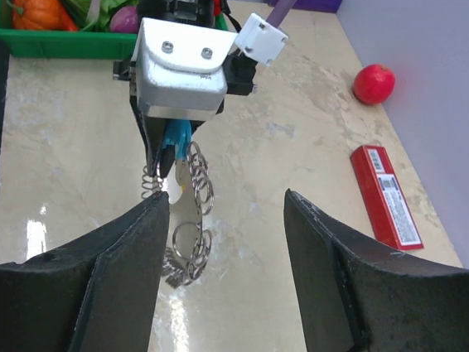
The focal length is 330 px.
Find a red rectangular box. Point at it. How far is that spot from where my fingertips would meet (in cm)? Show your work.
Where the fingertips would meet: pixel (225, 197), depth ≈ 14.9 cm
Red rectangular box: pixel (390, 215), depth ≈ 51.5 cm
Ahead = object depth − fingertip depth = 51.5 − 14.9 = 36.6 cm
Right of the fingertips ≈ 25.9 cm
Down from the fingertips ≈ 7.4 cm
Straight-line distance = √(ahead² + right² + down²) = √(36.6² + 25.9² + 7.4²) = 45.4 cm
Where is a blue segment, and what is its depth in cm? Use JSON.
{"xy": [178, 132], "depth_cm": 23.1}
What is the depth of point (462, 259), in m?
0.558
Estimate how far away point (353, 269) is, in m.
0.068
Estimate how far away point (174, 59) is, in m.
0.153
